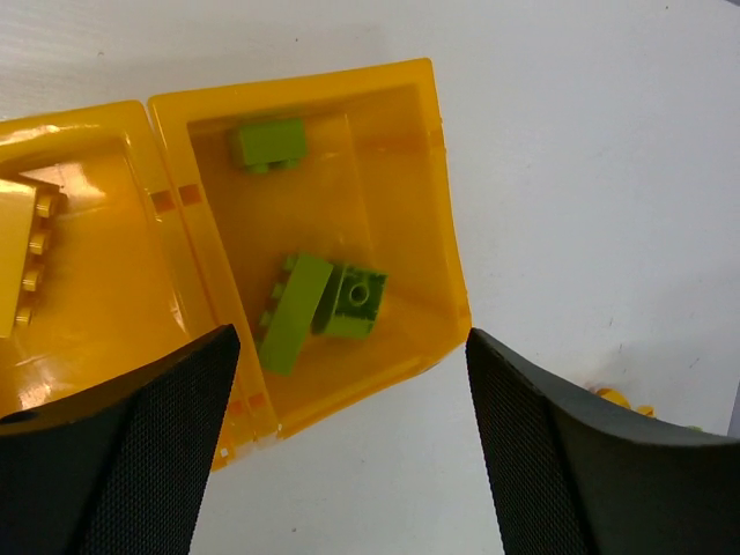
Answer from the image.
- If someone looks at a mirrored copy of this photo, which side, right or left, should they search for the yellow brick @ <23, 249>?
A. right B. left
- A
- Were the yellow brick @ <23, 249> moved across to the gripper's other side, would it appear right of the gripper in the image?
A. yes B. no
- A
